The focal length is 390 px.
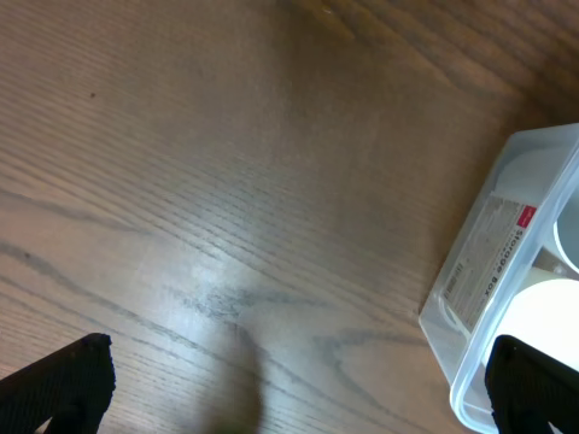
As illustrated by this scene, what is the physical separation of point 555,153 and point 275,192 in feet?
0.565

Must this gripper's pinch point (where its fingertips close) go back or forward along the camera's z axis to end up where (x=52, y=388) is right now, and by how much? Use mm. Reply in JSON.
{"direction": "back", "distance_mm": 22}

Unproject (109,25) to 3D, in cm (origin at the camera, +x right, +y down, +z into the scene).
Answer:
(-11.9, -12.6, 25.9)

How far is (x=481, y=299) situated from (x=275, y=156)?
0.159m

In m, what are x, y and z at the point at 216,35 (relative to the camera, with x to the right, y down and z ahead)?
(-0.048, -0.121, 0.261)

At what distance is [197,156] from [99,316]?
5.80 inches

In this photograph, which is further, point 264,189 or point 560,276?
point 264,189

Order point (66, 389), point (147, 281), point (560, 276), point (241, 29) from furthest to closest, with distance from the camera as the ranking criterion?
point (147, 281), point (241, 29), point (560, 276), point (66, 389)

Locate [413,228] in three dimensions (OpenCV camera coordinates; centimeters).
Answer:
(9.2, 0.9, 29.0)

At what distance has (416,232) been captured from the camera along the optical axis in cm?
29.0

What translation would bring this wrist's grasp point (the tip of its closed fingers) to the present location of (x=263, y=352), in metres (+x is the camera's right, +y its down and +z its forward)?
(-0.021, 0.074, 0.216)

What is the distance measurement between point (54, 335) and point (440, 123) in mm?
332

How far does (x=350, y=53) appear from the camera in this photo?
0.263m

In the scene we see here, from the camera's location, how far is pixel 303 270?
29.6 centimetres

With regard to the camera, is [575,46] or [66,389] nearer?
[66,389]

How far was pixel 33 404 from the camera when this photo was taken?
6.8 centimetres

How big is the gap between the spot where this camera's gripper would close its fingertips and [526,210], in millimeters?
175

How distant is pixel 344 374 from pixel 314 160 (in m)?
0.173

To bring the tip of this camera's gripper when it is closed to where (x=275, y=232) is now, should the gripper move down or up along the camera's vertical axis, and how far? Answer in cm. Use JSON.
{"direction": "up", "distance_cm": 2.3}

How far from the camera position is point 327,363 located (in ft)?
1.027

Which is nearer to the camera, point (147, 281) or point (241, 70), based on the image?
point (241, 70)

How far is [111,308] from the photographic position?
0.990ft

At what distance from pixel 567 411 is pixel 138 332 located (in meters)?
0.297

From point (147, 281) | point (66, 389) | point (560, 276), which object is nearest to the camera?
point (66, 389)

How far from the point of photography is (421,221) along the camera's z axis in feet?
0.947

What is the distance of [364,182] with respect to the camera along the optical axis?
28.2 cm

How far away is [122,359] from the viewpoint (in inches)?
12.26
